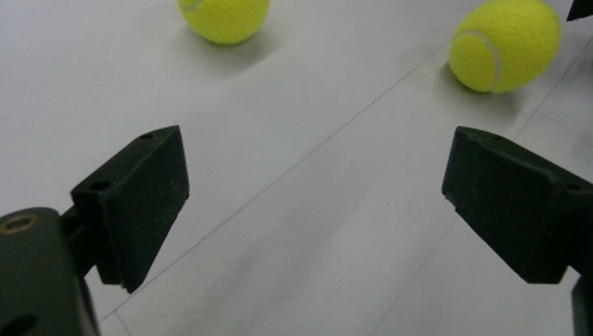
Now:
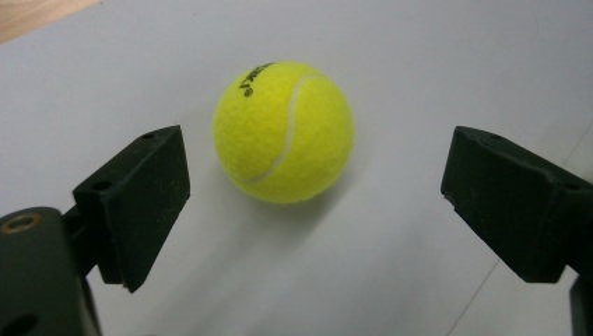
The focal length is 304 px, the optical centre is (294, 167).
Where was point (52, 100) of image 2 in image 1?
out of view
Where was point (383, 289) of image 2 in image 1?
[295, 100]
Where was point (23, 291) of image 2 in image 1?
on the gripper
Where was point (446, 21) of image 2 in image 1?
out of view
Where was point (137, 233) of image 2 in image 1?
on the gripper
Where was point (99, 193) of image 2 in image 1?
on the gripper
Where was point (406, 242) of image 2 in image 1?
[315, 78]
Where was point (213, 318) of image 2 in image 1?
[170, 106]
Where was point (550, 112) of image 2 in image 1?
[435, 20]
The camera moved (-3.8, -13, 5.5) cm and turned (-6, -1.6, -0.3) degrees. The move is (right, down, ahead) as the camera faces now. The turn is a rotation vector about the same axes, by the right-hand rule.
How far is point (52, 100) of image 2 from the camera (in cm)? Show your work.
Same point in image 1: out of view, so can't triangulate
Depth by eye: about 17.9 cm
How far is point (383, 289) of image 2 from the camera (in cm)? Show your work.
Same point in image 1: (295, 100)
Lens distortion: small
Corrected for the turn = (295, 100) rotated by (6, 1.6, 0.3) degrees = (304, 66)
Shift in y = 66 - 289 = -223 px
Pixels from centre = 66 - 167 = -101 px
Depth = (focal length * move down - pixels from centre * move ahead) / shift = (304 * (-13) - (-101) * 5.5) / (-223) = (-3952 - (-555.5)) / (-223) = -3396.5 / (-223) = 15.2 cm
